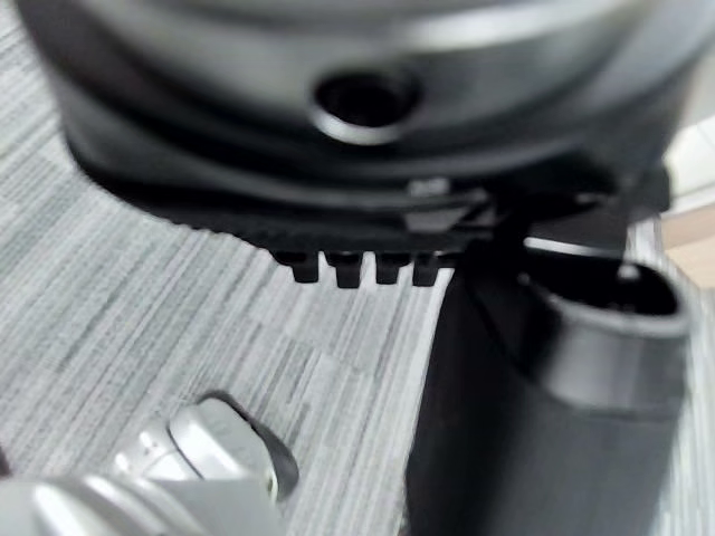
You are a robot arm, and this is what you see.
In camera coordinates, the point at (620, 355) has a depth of 36 millimeters.
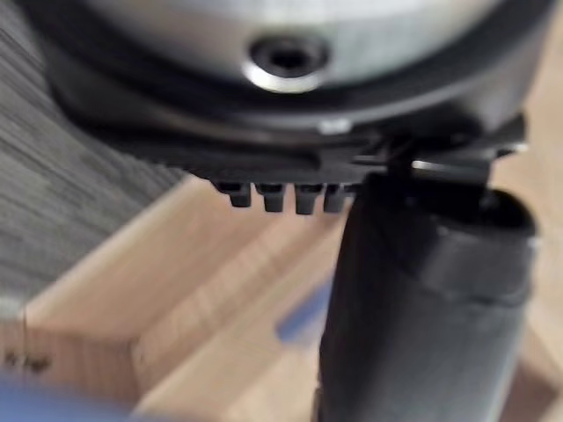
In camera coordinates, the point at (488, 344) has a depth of 35 millimeters.
